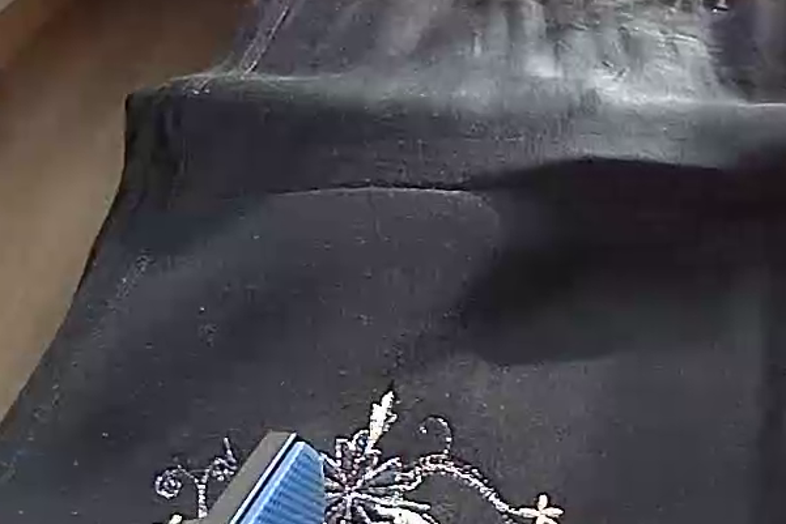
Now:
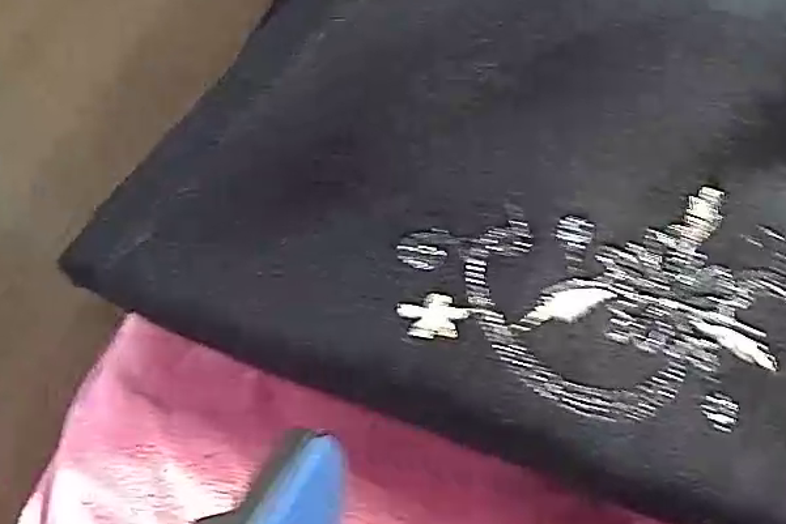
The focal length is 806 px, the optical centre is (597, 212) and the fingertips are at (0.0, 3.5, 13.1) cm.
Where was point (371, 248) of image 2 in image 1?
[144, 485]
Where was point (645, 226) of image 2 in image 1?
[337, 436]
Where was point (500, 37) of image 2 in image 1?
[226, 298]
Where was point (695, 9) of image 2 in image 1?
[375, 239]
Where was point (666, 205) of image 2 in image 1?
[356, 414]
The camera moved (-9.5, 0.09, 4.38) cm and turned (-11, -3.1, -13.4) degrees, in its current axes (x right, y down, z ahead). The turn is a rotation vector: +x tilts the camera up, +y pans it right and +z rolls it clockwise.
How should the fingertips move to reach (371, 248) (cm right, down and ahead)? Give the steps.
Same point in image 1: (144, 485)
Lens distortion: too large to triangulate
Estimated depth ≈ 19.7 cm
Right of the camera ≈ -5.7 cm
Down from the camera ≈ 0.9 cm
From the fingertips = (right, down, depth) - fingertips = (-5.7, 0.9, 19.7) - (0.0, 3.5, 13.1) = (-5.7, -2.6, 6.6) cm
Between the fingers? no
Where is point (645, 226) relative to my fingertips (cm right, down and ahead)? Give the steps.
Same point in image 1: (337, 436)
Lens distortion: too large to triangulate
Estimated depth ≈ 21.4 cm
Right of the camera = (x - centre x) · depth / focal length = (645 - 597) · 21.4 / 806 = 1.3 cm
Down from the camera = (y - centre y) · depth / focal length = (226 - 212) · 21.4 / 806 = 0.4 cm
From the fingertips = (right, down, depth) - fingertips = (1.3, 0.4, 21.4) - (0.0, 3.5, 13.1) = (1.3, -3.1, 8.3) cm
Between the fingers? no
